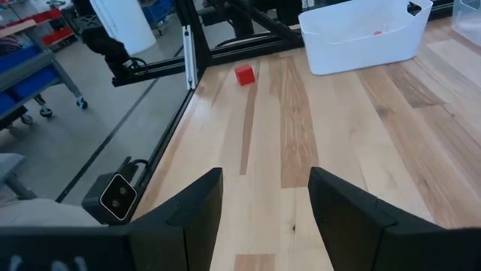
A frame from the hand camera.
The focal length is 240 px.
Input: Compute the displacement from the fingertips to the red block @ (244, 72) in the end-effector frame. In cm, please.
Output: left by 0.8 cm; up by 0.6 cm; forward by 40.9 cm
